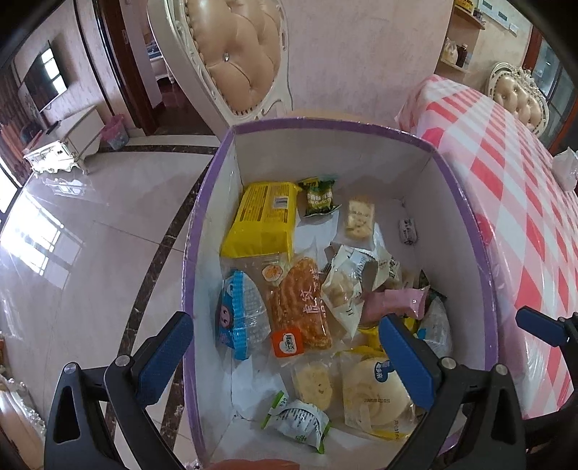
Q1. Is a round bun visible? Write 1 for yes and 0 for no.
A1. 1

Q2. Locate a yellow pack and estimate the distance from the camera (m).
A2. <265, 218>, 0.20 m

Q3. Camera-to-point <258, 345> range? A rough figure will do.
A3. Approximately 0.17 m.

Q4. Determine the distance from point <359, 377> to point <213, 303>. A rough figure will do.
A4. I get 0.14 m.

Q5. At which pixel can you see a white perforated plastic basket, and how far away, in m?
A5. I can't answer that: there isn't a white perforated plastic basket in the photo.

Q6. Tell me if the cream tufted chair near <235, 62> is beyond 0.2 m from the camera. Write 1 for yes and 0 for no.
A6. 1

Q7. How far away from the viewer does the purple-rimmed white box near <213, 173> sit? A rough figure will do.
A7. Maybe 0.17 m.

